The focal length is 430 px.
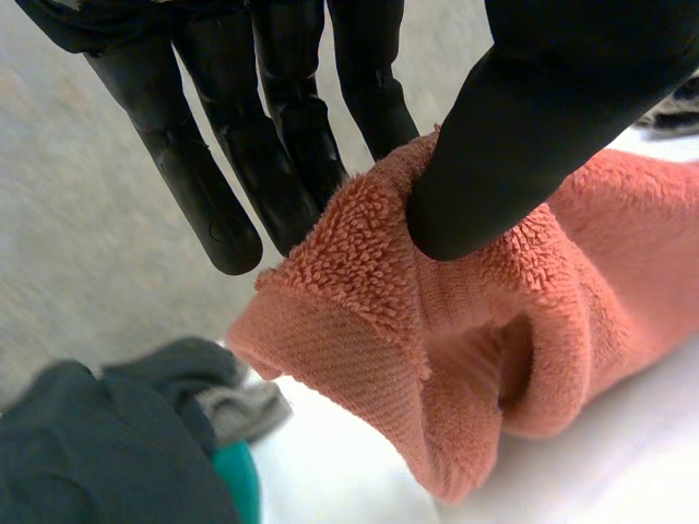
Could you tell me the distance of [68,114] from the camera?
559mm

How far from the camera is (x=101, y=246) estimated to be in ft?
1.993

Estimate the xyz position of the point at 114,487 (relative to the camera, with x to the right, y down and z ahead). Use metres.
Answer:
(-0.171, 0.160, 0.307)

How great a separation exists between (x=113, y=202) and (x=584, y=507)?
63.5 cm

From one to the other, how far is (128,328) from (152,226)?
159mm

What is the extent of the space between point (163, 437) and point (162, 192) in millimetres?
401

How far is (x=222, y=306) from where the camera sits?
697 millimetres

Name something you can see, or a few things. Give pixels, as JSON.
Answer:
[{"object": "towel", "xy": [437, 329]}]

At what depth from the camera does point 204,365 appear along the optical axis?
0.444 metres

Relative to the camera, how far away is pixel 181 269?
65.8 cm

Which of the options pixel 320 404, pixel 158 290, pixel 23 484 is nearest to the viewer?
pixel 23 484

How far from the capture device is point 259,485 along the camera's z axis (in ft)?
1.224

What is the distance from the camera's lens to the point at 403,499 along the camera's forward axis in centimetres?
31.0

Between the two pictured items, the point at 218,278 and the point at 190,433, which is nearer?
the point at 190,433

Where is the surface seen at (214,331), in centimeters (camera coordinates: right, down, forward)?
(-22.2, 10.7, 70.0)

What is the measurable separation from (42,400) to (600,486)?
46.2 cm

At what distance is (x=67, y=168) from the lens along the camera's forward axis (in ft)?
1.875

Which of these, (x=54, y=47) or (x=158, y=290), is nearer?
(x=54, y=47)
